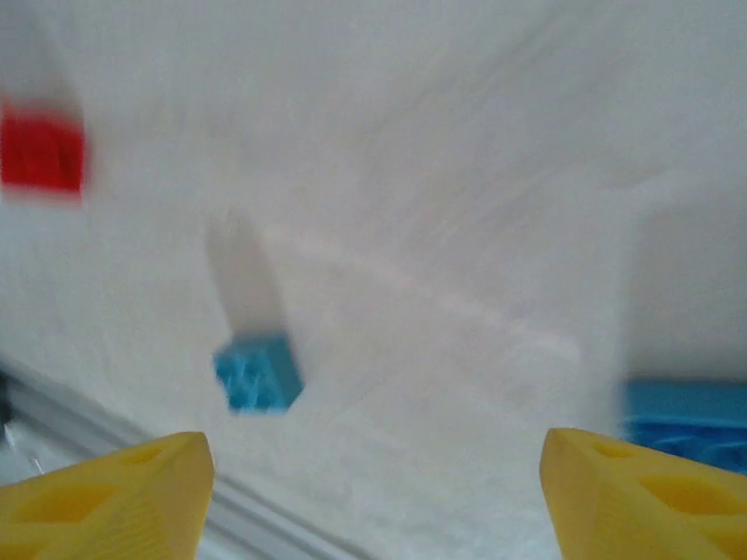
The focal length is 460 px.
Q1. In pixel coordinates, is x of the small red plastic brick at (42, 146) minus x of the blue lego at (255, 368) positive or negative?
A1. negative

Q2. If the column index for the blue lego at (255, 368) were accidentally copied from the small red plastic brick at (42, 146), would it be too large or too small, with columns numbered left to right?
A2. too small

